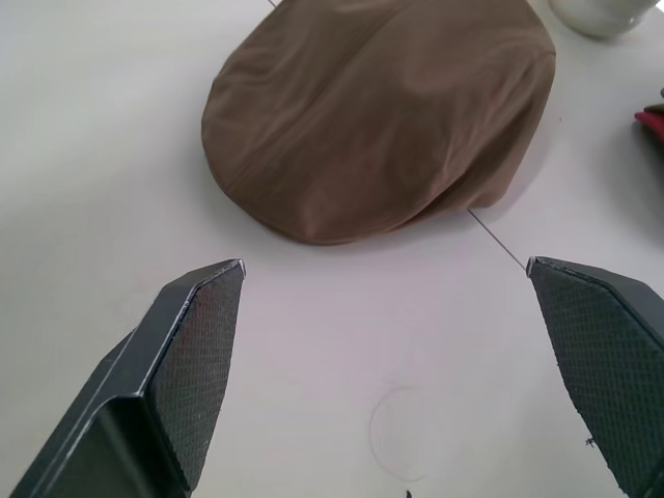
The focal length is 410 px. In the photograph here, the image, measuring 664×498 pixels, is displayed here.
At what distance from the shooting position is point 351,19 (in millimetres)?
260

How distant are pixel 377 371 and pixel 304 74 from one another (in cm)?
19.3

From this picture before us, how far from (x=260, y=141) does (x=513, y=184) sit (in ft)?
0.712

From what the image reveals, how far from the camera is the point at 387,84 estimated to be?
0.244 meters

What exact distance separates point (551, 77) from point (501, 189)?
0.087m

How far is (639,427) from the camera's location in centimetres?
6.4

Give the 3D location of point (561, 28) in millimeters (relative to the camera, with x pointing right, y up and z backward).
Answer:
(262, 247, -452)

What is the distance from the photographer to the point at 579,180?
1.203 feet

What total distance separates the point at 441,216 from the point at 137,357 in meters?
0.281

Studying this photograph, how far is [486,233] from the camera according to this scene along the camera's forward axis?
31.6 cm

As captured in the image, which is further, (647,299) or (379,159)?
(379,159)

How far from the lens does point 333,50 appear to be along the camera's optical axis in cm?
25.4

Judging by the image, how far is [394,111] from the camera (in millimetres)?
242

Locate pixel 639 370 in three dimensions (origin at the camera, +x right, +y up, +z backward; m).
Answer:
(0.049, -0.019, -0.064)

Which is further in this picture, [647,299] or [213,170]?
[213,170]

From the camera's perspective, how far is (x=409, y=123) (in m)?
0.244

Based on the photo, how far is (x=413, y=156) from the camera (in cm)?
24.9

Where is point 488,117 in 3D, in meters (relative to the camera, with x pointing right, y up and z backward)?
(0.105, 0.086, -0.265)

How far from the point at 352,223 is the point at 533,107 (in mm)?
161

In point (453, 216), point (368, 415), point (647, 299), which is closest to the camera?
point (647, 299)

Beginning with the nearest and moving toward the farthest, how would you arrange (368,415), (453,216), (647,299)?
(647,299)
(368,415)
(453,216)

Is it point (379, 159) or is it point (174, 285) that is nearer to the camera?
point (174, 285)

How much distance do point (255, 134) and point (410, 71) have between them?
0.105 metres
